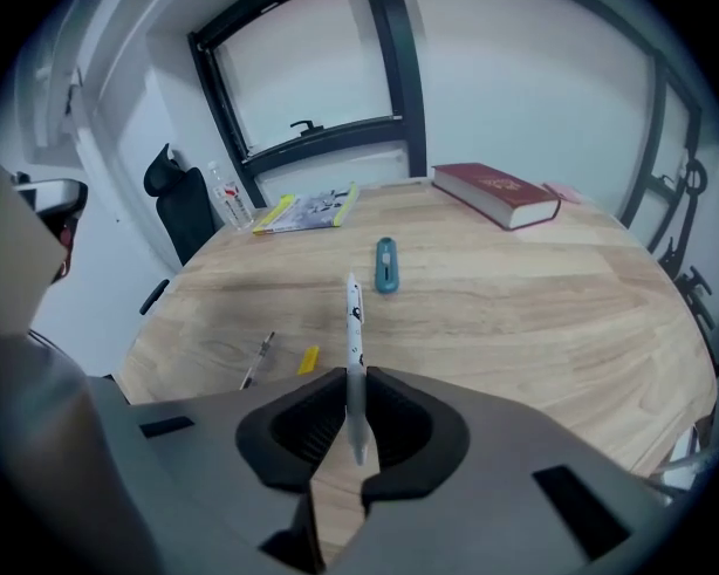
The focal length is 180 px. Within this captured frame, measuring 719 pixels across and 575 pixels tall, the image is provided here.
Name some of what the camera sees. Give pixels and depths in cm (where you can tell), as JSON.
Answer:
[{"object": "thin stick", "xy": [257, 360], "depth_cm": 18.5}, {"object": "desk", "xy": [549, 324]}, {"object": "white pen", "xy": [354, 334], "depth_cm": 12.6}]

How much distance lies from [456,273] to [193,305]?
1.602ft

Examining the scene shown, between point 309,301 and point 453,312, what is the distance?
18.2cm

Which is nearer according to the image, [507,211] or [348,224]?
[507,211]

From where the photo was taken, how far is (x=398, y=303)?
0.678 feet

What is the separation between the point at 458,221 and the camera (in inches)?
11.62

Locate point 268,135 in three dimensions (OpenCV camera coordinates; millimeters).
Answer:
(-479, -802, 684)

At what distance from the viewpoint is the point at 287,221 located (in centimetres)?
40.5

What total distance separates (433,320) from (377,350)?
0.227 feet

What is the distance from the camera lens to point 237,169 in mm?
750

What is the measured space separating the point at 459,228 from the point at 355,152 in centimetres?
73.9

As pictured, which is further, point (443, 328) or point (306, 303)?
point (306, 303)

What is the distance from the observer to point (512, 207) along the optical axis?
8.84 inches

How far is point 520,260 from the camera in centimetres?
20.8

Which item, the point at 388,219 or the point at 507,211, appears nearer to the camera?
the point at 507,211

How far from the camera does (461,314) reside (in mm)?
180

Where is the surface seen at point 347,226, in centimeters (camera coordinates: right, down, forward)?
(-2.6, -12.8, 35.6)

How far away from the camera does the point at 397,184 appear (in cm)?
47.9
